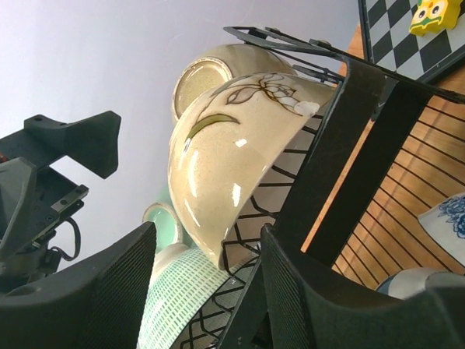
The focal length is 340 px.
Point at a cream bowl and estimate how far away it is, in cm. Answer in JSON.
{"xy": [229, 61], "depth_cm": 25.1}
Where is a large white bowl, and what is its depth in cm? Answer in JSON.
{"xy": [241, 142], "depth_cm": 14.6}
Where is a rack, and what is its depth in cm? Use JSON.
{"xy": [440, 139], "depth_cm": 36.9}
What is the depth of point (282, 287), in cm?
9.0
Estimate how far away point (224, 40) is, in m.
0.610
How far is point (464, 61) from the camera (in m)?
0.352
